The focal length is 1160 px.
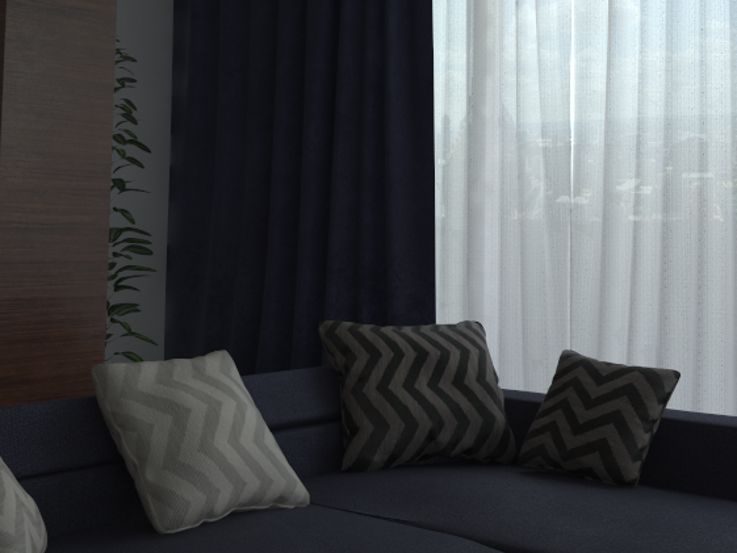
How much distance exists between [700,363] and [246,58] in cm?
255

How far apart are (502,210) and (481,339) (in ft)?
2.81

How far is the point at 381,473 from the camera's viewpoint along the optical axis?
3506 mm

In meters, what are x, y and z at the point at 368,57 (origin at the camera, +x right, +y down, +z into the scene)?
(0.00, -0.93, 4.89)

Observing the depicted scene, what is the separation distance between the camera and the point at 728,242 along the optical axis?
404cm

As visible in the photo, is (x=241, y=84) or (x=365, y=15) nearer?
(x=365, y=15)

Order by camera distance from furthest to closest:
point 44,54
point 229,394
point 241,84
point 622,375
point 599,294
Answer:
point 241,84
point 599,294
point 44,54
point 622,375
point 229,394

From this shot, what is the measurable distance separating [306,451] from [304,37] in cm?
231

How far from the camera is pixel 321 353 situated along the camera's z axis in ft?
17.0

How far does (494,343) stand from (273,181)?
1.27 metres

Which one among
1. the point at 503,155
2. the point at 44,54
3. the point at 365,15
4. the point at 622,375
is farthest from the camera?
the point at 365,15

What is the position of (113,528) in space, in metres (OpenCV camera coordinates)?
(-0.62, 0.60, 2.90)

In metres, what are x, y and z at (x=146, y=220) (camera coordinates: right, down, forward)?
(-1.07, -0.27, 5.62)

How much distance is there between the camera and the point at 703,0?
13.1ft

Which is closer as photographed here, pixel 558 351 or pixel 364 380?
pixel 364 380

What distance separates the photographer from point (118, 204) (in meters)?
5.49

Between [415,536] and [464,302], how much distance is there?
1979mm

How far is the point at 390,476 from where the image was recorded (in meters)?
3.45

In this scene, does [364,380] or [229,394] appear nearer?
[229,394]

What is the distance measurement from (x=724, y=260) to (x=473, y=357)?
3.29 ft

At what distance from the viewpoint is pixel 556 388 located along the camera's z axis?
3613 mm

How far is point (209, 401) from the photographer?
118 inches

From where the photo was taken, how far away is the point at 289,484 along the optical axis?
307cm
